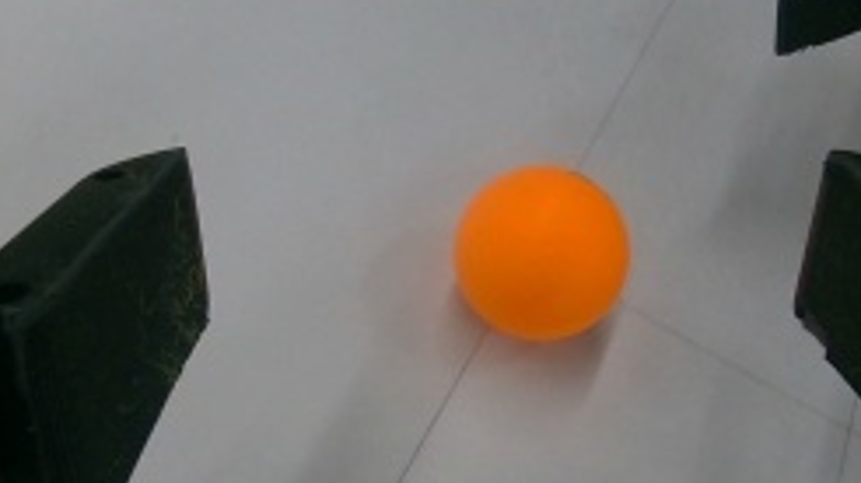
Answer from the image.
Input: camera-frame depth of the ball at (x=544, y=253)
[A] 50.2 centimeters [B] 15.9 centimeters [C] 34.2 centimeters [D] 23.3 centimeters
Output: B
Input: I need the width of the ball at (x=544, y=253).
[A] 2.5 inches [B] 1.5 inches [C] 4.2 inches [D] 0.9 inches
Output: B
